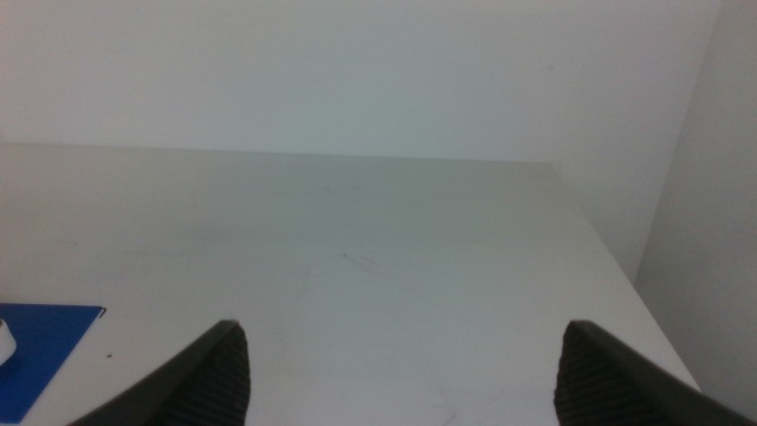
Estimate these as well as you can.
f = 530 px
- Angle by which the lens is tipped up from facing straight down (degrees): 62
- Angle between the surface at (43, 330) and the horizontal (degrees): 0
